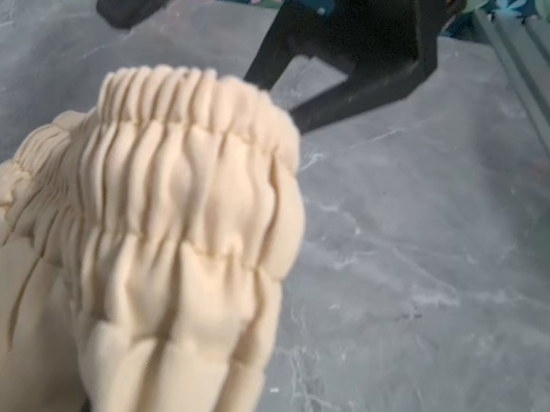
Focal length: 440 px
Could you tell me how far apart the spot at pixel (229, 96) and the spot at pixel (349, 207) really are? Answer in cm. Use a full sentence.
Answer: In the real scene, the spot at pixel (229, 96) and the spot at pixel (349, 207) are separated by 23.1cm, point to point.
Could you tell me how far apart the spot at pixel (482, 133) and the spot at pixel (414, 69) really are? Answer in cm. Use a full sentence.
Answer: In the real scene, the spot at pixel (482, 133) and the spot at pixel (414, 69) are separated by 23.1cm, point to point.
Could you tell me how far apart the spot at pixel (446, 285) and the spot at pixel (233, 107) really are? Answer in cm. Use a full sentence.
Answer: In the real scene, the spot at pixel (446, 285) and the spot at pixel (233, 107) are separated by 23.2cm, point to point.
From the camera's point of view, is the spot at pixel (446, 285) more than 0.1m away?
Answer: yes
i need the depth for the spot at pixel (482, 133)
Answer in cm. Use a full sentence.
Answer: The camera sees the spot at pixel (482, 133) at a depth of 38.2cm.
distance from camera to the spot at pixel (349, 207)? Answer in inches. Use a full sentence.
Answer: The spot at pixel (349, 207) has a depth from the camera of 11.8in.
